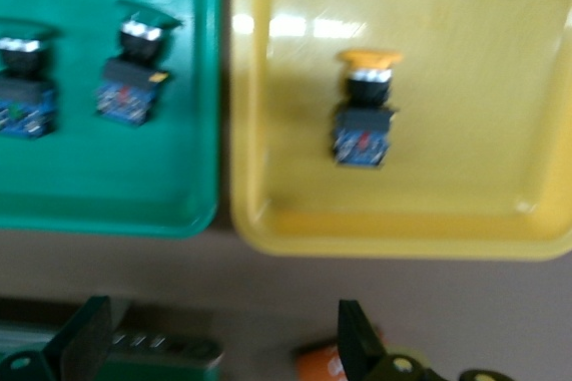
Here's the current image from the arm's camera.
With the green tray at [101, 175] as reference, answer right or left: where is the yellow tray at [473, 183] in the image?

right

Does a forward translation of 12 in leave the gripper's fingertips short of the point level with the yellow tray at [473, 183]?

No.

